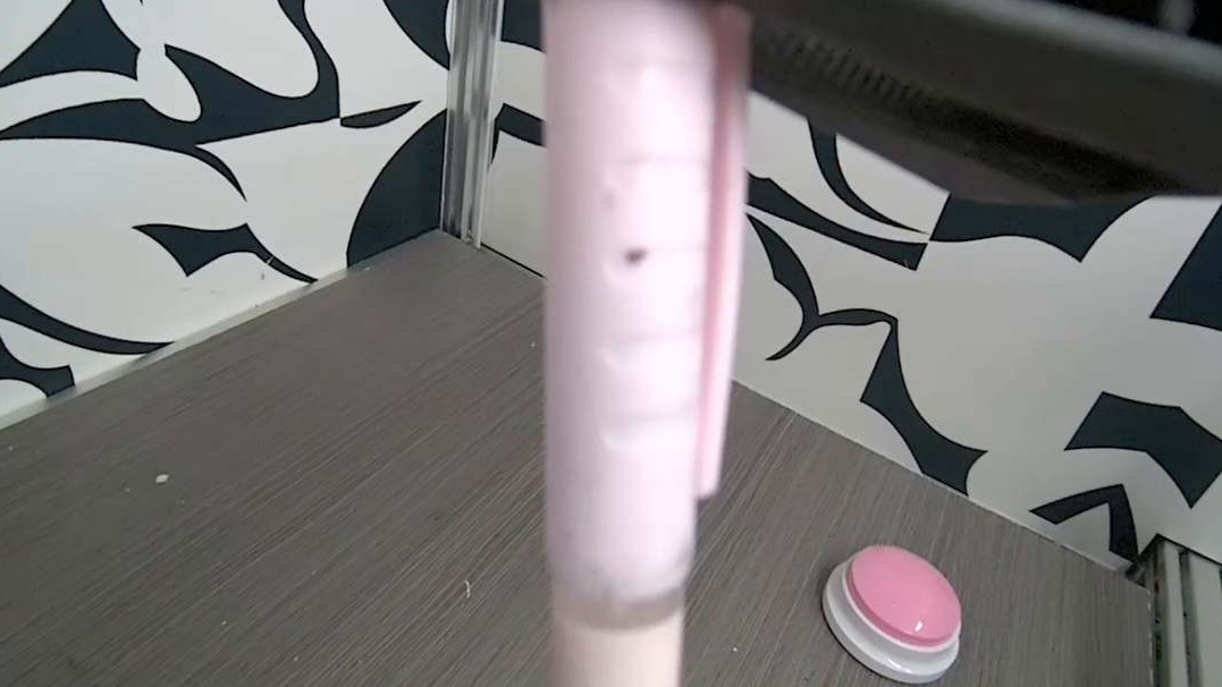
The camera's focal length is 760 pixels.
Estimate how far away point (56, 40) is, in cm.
47.9
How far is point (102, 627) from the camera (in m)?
0.406
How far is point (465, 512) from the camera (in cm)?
51.6
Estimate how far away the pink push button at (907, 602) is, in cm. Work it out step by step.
Physical size: about 7.8 cm
Endpoints: (854, 656), (938, 572)
Apparent size = sqrt((938 - 854)^2 + (656 - 572)^2) = 119 px
Depth = focal length * physical size / apparent size = 760 * 7.8 / 119 = 49.8 cm
